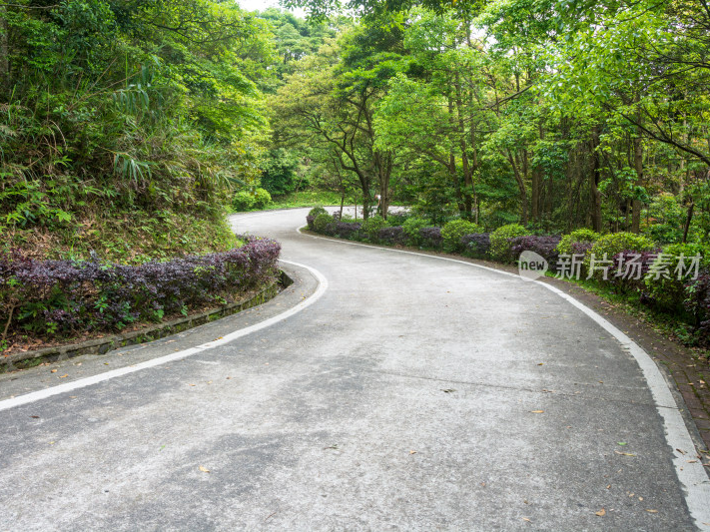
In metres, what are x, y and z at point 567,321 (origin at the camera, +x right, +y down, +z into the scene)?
(2.95, 0.78, 6.84)

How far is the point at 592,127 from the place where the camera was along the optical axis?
1283cm

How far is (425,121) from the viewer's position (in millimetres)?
16407

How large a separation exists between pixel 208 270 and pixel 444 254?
11.0 meters

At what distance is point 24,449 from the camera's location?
281 cm

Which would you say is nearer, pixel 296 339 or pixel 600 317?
pixel 296 339

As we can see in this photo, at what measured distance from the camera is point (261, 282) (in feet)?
28.1

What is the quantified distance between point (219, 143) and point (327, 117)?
10.9 meters

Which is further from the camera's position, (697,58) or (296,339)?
(697,58)

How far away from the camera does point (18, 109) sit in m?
6.72

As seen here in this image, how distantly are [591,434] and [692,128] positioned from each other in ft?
37.0

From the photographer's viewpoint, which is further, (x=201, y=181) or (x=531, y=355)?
(x=201, y=181)

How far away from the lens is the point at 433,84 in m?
16.5

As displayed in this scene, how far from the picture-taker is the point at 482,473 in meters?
2.79

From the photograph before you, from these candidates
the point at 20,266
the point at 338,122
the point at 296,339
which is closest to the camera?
the point at 20,266

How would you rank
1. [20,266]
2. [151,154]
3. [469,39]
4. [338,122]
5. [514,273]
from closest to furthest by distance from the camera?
[20,266] < [151,154] < [514,273] < [469,39] < [338,122]

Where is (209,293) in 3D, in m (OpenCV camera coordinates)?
(-2.03, 0.39, 6.69)

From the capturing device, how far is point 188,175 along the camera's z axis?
8848 mm

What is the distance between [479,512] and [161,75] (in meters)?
8.79

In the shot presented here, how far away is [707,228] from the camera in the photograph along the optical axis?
35.6 ft

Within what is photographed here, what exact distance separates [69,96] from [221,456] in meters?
6.97

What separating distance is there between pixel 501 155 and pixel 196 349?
12454mm

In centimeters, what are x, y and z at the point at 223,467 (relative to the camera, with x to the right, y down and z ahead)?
(-74, 114, 272)
